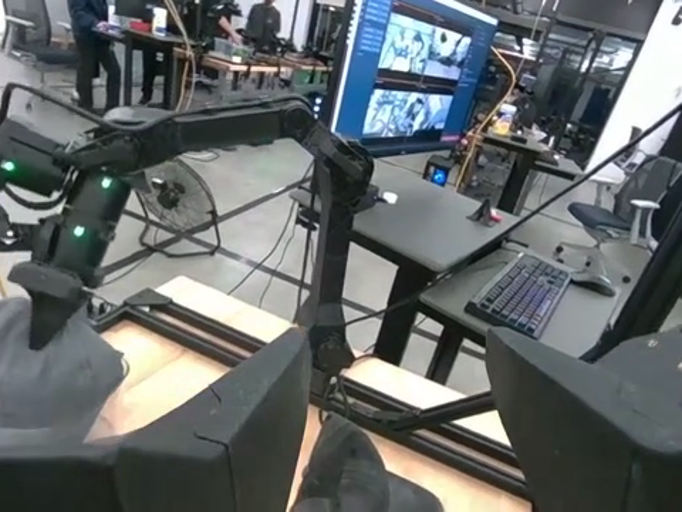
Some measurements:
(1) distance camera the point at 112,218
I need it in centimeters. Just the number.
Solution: 49.3
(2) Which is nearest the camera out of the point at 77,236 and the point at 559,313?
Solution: point at 77,236
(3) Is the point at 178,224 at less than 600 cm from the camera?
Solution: yep
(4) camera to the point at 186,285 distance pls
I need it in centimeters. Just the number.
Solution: 96.0
